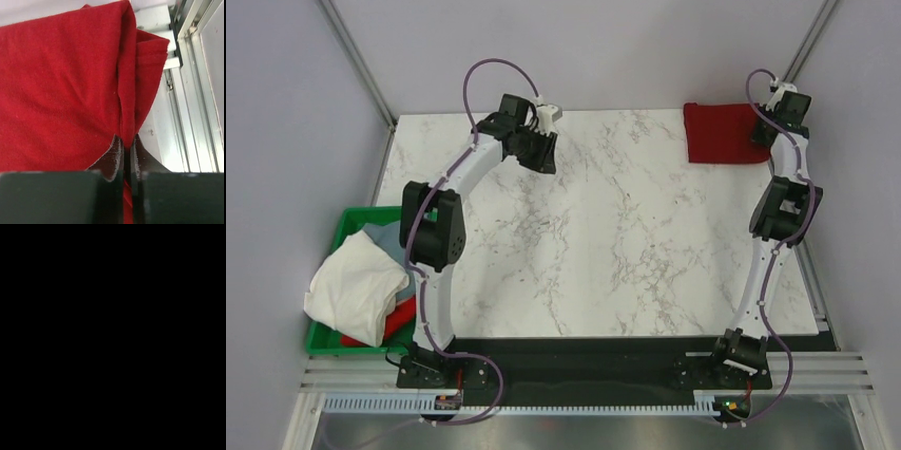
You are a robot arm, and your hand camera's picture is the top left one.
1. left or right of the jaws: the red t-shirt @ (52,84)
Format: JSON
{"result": "left"}
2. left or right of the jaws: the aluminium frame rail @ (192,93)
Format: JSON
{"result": "right"}
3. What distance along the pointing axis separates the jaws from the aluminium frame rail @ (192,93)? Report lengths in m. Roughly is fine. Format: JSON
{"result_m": 0.06}
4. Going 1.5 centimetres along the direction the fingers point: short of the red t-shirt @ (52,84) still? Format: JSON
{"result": true}
